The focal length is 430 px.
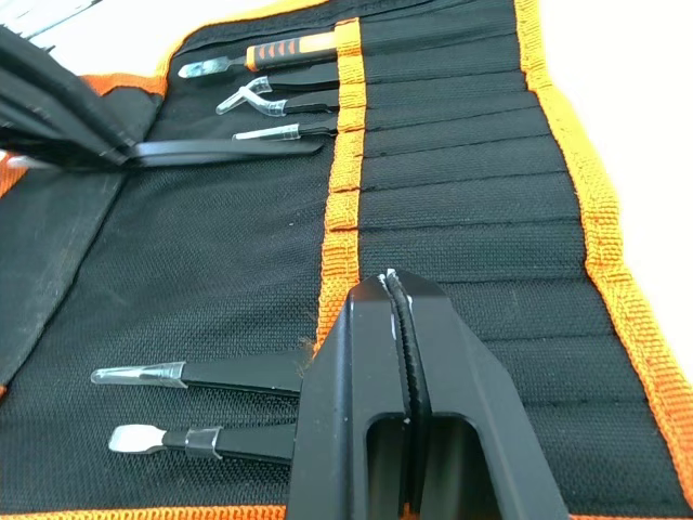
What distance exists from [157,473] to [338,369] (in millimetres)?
58

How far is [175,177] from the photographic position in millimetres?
154

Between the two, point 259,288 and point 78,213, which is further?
point 78,213

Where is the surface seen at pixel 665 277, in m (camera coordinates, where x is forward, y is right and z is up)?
(0.093, 0.071, -0.004)

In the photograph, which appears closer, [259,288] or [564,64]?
[259,288]

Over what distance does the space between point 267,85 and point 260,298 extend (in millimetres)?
102

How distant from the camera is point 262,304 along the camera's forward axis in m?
0.11

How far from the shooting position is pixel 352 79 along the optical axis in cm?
16.2

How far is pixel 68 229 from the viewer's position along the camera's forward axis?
149 mm

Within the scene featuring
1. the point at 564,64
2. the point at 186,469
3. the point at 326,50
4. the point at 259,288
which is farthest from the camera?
the point at 326,50

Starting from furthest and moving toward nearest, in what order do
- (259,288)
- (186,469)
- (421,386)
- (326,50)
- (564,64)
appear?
(326,50) → (564,64) → (259,288) → (186,469) → (421,386)

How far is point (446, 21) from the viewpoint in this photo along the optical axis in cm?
16.6

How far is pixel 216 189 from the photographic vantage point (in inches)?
5.71

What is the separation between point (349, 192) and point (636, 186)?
76 millimetres

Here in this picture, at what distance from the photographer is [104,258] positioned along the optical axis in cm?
14.1

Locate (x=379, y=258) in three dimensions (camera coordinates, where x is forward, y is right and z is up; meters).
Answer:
(0.111, 0.009, 0.000)

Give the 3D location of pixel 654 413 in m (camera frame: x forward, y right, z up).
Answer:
(0.080, 0.059, -0.029)

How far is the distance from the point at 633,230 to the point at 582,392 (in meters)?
0.04

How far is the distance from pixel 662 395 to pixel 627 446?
13 millimetres

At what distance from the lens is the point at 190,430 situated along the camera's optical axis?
0.10m

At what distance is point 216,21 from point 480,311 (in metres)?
0.19

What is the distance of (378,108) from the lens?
15.5 centimetres

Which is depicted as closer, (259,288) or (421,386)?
(421,386)
